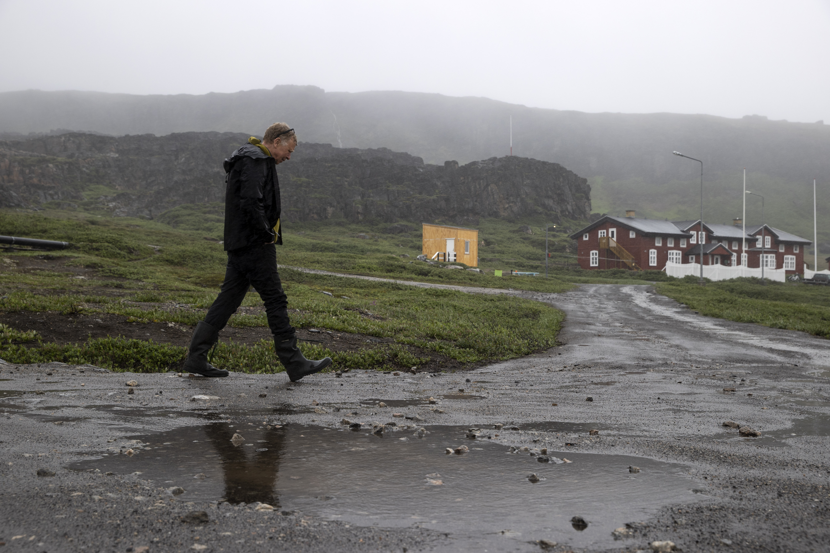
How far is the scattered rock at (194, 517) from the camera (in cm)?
233.8
